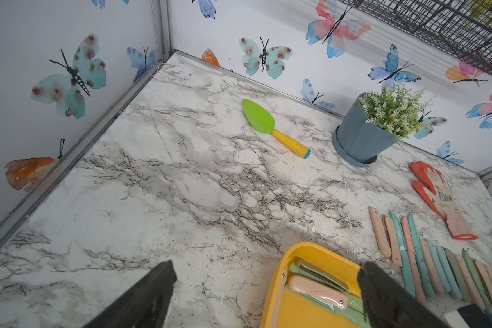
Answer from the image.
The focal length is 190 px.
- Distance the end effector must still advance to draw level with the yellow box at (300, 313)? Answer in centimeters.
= 9.6
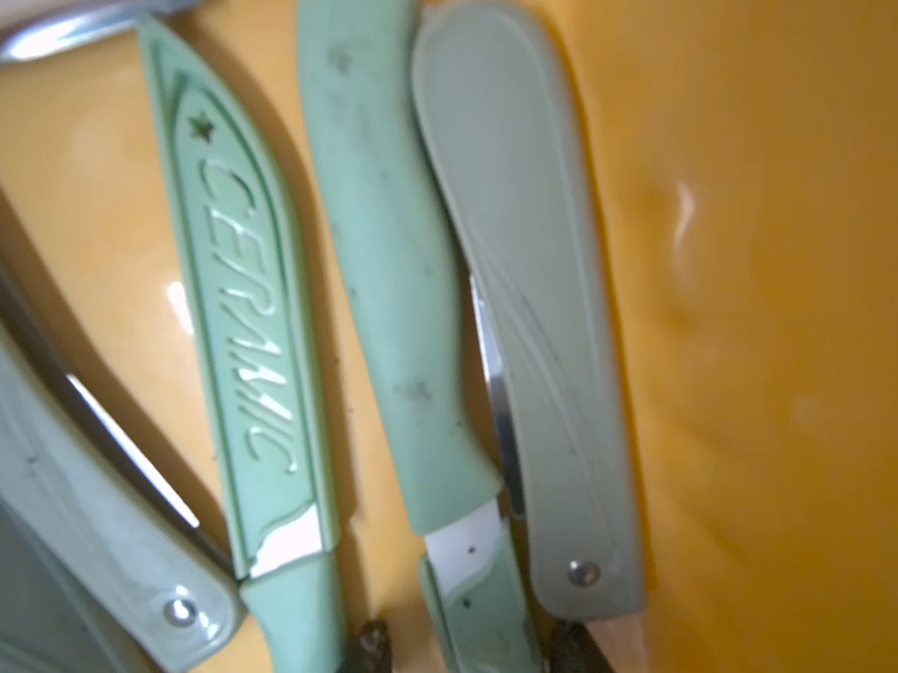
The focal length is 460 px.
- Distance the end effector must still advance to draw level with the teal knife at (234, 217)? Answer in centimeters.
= 0.8
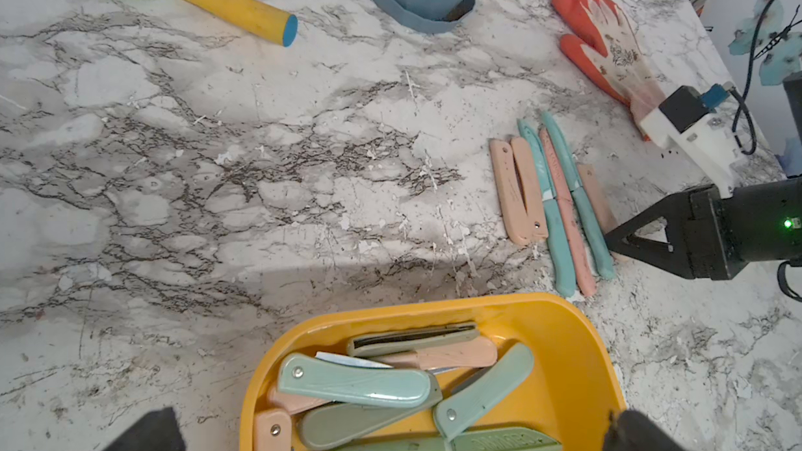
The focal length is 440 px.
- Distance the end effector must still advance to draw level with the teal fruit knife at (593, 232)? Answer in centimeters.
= 29.9
